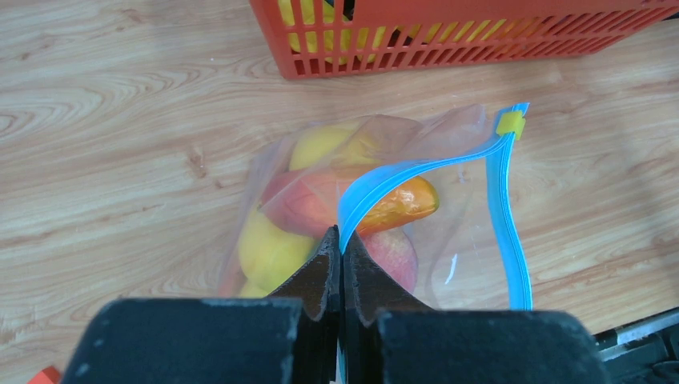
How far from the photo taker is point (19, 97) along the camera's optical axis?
1.141 feet

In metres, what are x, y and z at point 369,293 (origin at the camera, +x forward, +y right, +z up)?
(0.083, 0.006, -0.023)

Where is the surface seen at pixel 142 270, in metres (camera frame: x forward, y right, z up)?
(0.337, -0.199, -0.074)

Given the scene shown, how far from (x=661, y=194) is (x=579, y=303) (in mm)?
171

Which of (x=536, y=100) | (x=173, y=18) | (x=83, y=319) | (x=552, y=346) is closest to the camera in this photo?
(x=552, y=346)

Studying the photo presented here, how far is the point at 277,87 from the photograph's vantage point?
0.377 m

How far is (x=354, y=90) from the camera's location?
0.386m

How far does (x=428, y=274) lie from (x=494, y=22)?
0.243 m

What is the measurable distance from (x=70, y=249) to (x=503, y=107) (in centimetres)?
48.2

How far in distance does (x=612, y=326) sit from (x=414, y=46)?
1.218ft

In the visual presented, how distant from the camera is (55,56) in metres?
0.357

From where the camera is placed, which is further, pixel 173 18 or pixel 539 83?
pixel 539 83

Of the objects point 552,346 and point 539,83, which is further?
point 539,83

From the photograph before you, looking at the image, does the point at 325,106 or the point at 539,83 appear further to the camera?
the point at 539,83

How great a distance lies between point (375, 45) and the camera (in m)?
0.312

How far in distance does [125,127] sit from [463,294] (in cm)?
39.4

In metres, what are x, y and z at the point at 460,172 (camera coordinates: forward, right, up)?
(0.385, 0.127, 0.026)

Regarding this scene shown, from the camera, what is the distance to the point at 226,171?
35.9 centimetres

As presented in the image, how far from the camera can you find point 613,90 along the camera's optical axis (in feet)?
1.380

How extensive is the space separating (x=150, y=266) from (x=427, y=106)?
13.25 inches

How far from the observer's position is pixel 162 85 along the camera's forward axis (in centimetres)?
36.5

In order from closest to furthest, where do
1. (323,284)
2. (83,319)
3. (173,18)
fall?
(323,284) < (83,319) < (173,18)

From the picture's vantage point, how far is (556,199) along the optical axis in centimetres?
39.2
